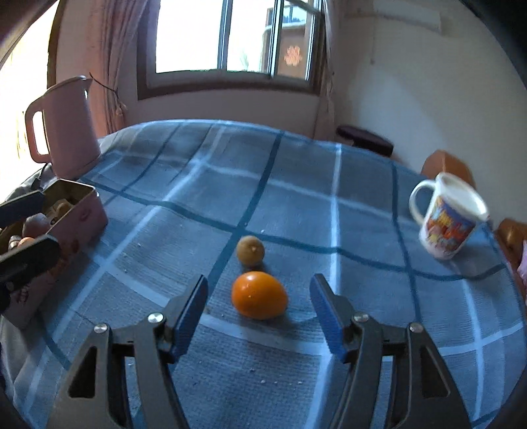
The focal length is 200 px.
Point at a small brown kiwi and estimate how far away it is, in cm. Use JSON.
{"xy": [250, 250], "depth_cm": 17.1}
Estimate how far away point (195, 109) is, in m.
1.122
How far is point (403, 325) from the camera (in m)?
0.132
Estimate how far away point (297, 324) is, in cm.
13.6
